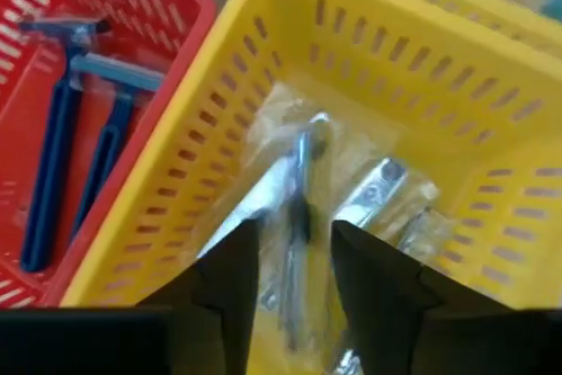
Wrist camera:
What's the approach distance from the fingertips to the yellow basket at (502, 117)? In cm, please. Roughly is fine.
2 cm more.
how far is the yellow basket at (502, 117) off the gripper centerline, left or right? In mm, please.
Should be 68 mm right.
